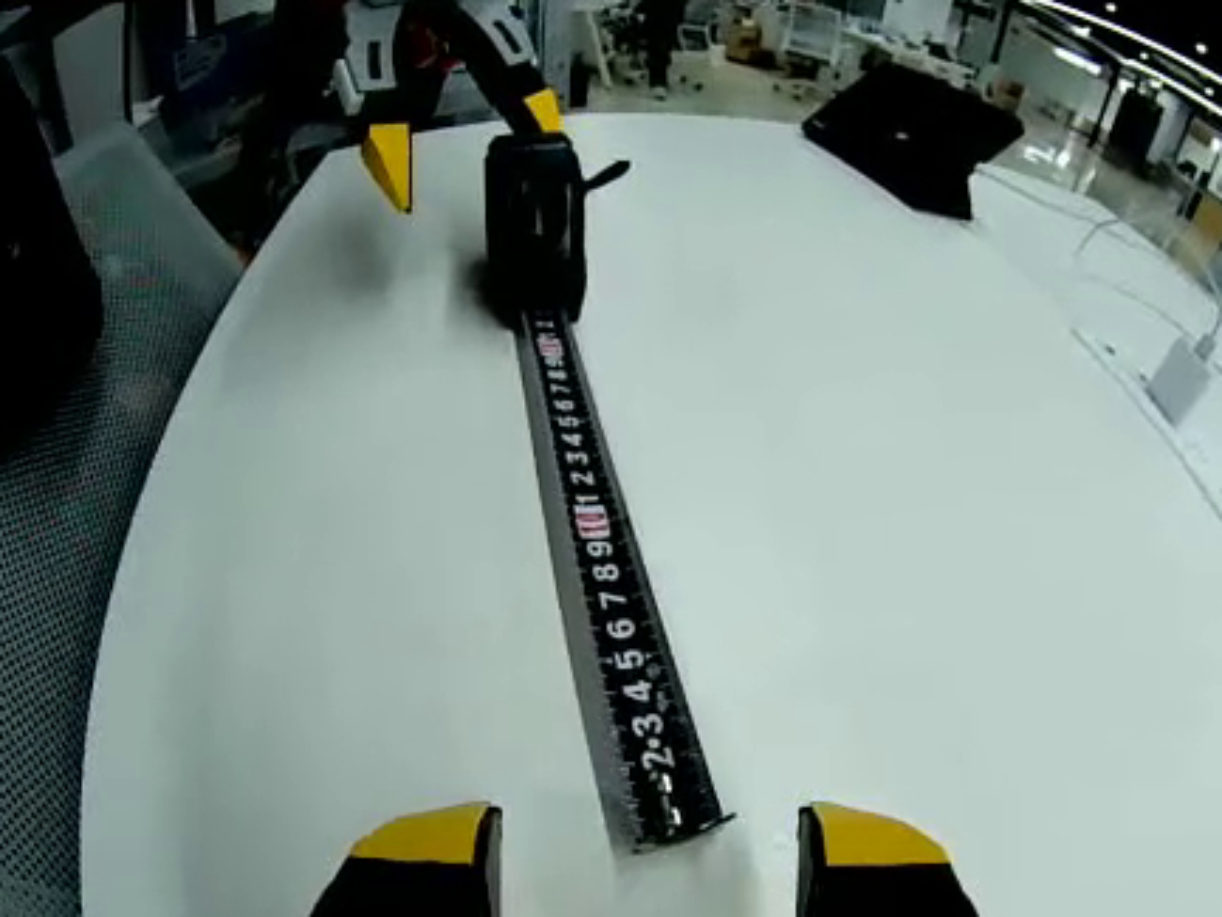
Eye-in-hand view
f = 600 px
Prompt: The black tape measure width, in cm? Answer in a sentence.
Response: The black tape measure has a width of 2.8 centimeters.

